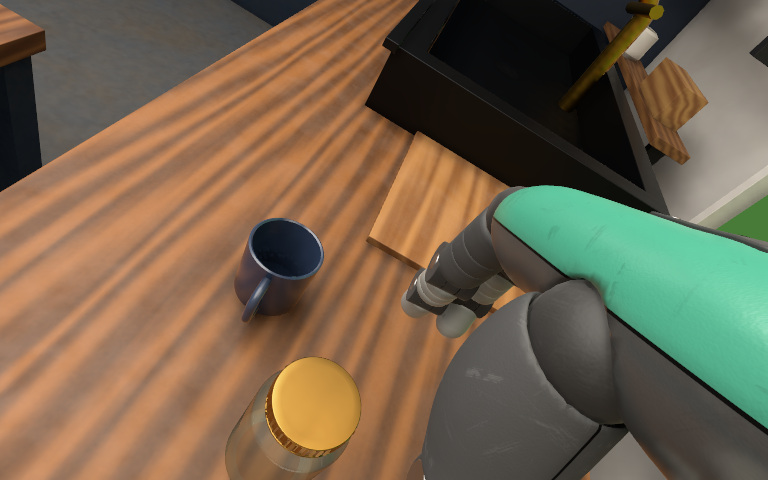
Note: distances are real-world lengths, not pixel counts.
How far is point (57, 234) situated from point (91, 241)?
34mm

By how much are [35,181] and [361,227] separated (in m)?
0.432

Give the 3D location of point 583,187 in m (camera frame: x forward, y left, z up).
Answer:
(0.969, -0.435, 0.114)

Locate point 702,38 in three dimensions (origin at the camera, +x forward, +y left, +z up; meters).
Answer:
(2.284, -1.636, 1.035)

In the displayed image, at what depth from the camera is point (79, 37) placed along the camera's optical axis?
86.58 inches

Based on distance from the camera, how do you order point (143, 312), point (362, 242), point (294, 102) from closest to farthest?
point (143, 312) → point (362, 242) → point (294, 102)

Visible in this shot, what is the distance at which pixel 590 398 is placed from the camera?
0.086 meters

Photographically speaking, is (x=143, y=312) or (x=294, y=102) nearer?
(x=143, y=312)

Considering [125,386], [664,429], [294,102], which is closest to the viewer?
[664,429]

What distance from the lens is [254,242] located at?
54.3 centimetres

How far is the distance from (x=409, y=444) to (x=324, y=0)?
1.171 meters

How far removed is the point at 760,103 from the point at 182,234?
2.069 meters

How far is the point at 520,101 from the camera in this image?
1.440 m

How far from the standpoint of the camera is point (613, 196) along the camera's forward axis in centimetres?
96.3

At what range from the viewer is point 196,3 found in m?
2.876

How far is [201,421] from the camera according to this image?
0.449m

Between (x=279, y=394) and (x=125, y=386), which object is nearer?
(x=279, y=394)

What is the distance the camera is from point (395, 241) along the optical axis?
725mm

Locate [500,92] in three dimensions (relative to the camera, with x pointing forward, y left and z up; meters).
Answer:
(1.409, -0.369, 0.468)

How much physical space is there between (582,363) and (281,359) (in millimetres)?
485

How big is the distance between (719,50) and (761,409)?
2.705 metres

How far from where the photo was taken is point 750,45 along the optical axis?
1905mm

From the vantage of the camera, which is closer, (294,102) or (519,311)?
(519,311)
